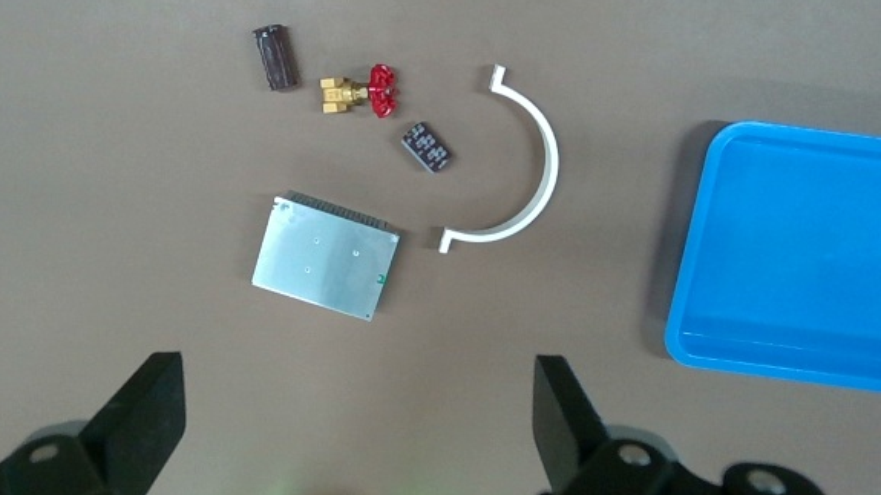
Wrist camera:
- Judging from the image, how far is the tray at (791, 249) from the box at (325, 264), in mm?
- 491 millimetres
- I'm wondering whether the box at (325, 264) is less wide than 90 millimetres. (yes/no)
- no
- From where this photo was taken, how far away is the capacitor at (275, 57), in mm?
- 579 millimetres
